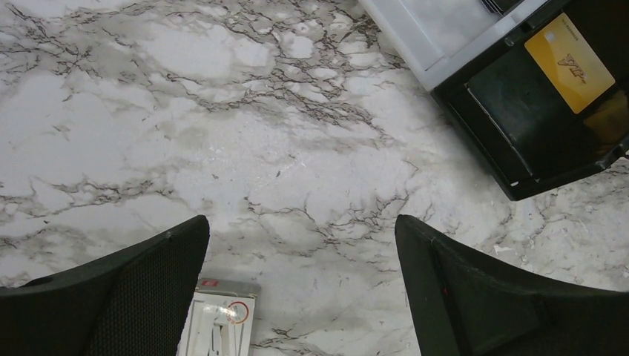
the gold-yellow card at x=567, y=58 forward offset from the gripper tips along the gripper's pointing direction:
20.4 centimetres
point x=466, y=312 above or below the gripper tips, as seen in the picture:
below
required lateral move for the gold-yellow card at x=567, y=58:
right
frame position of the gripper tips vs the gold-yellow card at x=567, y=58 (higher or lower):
lower
